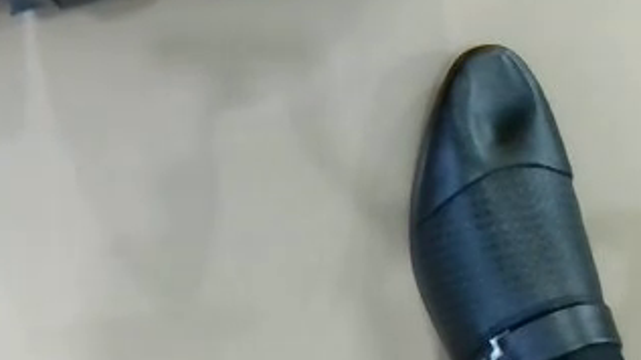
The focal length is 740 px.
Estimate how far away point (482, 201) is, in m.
0.37
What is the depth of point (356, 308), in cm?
41.2
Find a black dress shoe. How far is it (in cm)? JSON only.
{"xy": [502, 259], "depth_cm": 36.1}
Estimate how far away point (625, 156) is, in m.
0.42
